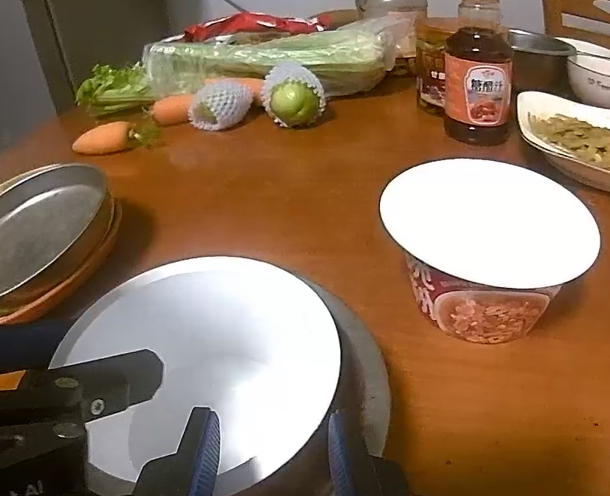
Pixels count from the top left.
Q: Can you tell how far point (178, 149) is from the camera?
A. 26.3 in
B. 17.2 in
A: B
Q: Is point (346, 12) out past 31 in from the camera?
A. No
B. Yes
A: B
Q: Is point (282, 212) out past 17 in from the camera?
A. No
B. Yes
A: A
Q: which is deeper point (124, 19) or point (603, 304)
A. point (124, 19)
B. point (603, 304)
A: A
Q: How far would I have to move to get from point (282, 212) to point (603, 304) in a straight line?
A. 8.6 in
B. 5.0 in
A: A
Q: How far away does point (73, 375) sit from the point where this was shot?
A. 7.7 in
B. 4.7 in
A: B
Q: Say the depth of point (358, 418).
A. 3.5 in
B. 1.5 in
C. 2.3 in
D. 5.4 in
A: D
